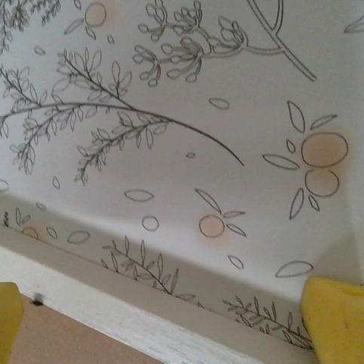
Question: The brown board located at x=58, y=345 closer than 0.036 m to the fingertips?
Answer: nope

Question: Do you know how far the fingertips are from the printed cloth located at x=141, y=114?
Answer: 6.3 cm

